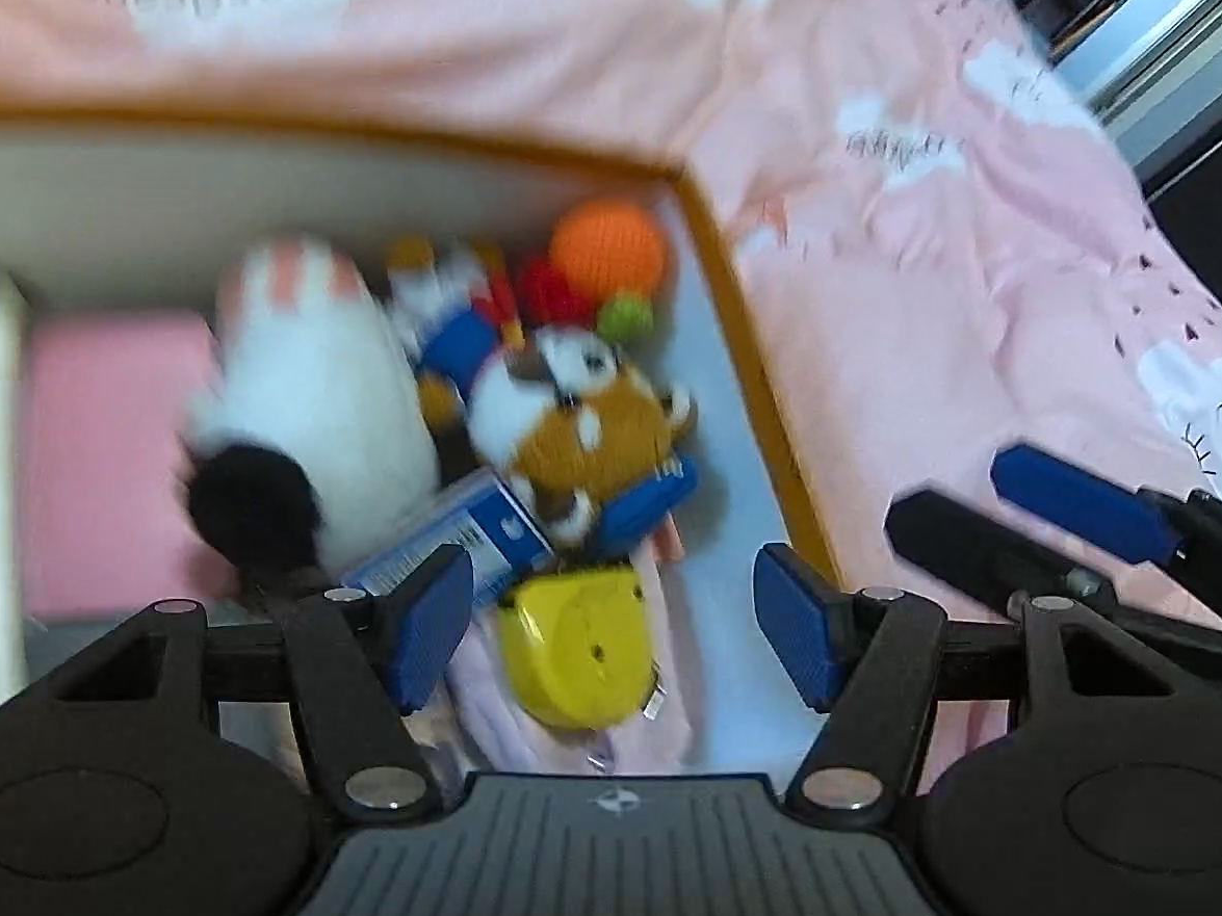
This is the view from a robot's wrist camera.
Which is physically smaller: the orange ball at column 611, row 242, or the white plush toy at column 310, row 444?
orange ball

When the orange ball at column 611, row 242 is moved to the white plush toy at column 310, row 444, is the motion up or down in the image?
down

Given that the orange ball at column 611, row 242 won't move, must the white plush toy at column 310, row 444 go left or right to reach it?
right

